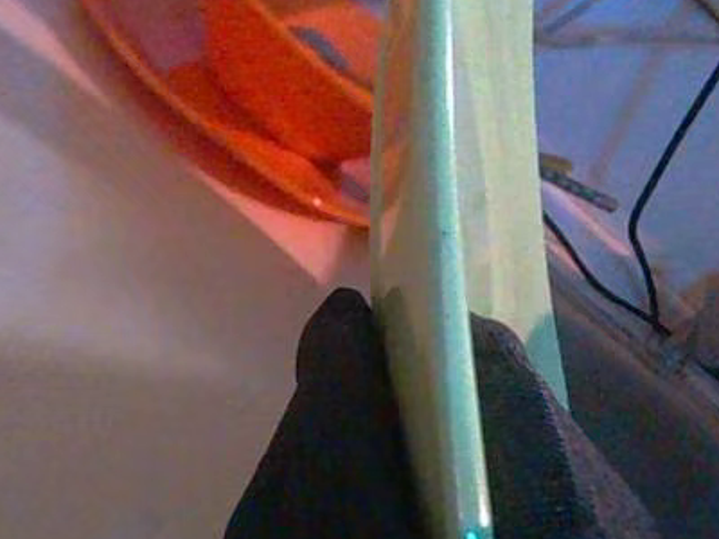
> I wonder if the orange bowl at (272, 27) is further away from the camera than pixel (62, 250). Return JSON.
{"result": true}
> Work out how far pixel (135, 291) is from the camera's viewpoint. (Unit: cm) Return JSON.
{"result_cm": 21.2}
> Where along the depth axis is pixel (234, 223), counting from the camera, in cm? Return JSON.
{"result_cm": 27.4}
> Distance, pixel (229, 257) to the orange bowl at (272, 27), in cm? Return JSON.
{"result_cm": 9.6}
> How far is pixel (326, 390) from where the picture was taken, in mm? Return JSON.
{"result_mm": 71}
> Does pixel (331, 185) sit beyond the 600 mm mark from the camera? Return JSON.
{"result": false}
